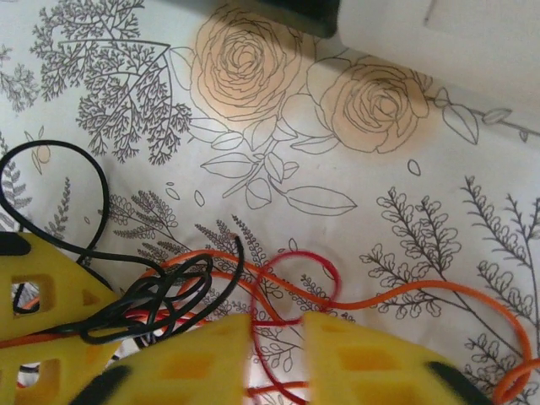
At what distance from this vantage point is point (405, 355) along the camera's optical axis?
0.065 m

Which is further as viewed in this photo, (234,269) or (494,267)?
(234,269)

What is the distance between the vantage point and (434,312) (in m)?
0.088

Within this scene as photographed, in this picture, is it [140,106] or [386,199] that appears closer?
[386,199]

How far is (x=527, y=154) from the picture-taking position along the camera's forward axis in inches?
3.15

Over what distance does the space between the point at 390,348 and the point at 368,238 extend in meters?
0.031

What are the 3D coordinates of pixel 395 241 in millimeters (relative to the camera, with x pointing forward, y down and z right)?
(90, 11, 34)

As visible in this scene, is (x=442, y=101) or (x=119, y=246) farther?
(x=119, y=246)

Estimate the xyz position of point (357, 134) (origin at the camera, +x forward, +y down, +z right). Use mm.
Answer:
(92, -19, 24)

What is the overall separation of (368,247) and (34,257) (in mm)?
89

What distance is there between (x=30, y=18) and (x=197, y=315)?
13.2 cm

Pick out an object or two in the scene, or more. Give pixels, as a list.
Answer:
- thin red wire [325, 261]
- orange wire [423, 285]

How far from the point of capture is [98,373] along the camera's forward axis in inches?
3.63

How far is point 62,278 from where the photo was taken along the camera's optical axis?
89mm

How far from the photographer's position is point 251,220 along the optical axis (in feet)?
0.338

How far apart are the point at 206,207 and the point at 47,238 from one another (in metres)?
0.045

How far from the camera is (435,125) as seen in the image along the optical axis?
0.086m

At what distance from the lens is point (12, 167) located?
0.134 metres
